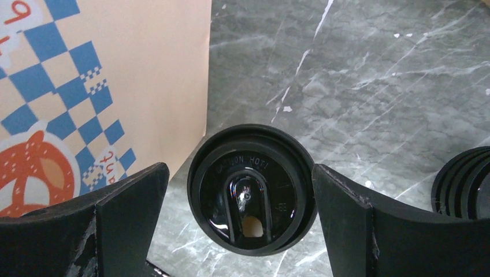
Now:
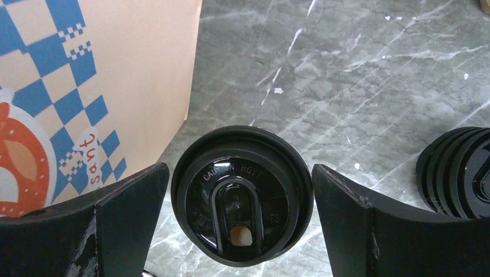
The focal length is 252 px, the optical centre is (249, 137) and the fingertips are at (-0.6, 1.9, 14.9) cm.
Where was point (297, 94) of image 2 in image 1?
[306, 112]
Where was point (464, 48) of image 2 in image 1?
[484, 62]
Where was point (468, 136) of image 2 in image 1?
[485, 156]
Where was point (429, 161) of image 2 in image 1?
[443, 181]
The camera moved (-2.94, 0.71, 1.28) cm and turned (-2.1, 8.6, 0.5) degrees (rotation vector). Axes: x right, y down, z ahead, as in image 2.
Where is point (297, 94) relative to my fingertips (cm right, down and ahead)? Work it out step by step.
In image 1: (306, 112)
Lens distortion: small
With the camera's turn undone = (306, 112) rotated by (2.1, -8.6, -0.5) degrees = (267, 103)
Disparity in x = 267 - 297 = -30 px
Pixels from centre = 267 - 249 = 18 px
Depth = (focal length * move right - pixels from centre * move ahead) / disparity = (252 * (-2.94) - 18 * 1.28) / (-30) = (-740.88 - 23.04) / (-30) = -763.92 / (-30) = 25.5 cm
Right of the camera = (x - centre x) * depth / focal length = (297 - 249) * 25.5 / 252 = 4.9 cm
Down from the camera = (y - centre y) * depth / focal length = (94 - 137) * 25.5 / 252 = -4.4 cm
Offset = (right, down, depth) - fingertips = (4.9, -4.4, 25.5) - (-0.6, 1.9, 14.9) = (5.5, -6.3, 10.6) cm
Between the fingers? no
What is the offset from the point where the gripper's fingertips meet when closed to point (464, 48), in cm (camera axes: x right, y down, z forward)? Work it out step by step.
In image 1: (484, 62)
Lens distortion: small
With the camera's turn undone = (484, 62) rotated by (2.1, -8.6, -0.5) degrees = (423, 59)
Disparity in x = 423 - 464 = -41 px
Pixels from centre = 423 - 249 = 174 px
Depth = (focal length * move right - pixels from centre * move ahead) / disparity = (252 * (-2.94) - 174 * 1.28) / (-41) = (-740.88 - 222.72) / (-41) = -963.6 / (-41) = 23.5 cm
Right of the camera ≈ 20.4 cm
Down from the camera ≈ -8.5 cm
Offset = (right, down, depth) - fingertips = (20.4, -8.5, 23.5) - (-0.6, 1.9, 14.9) = (21.0, -10.4, 8.6) cm
Between the fingers? no
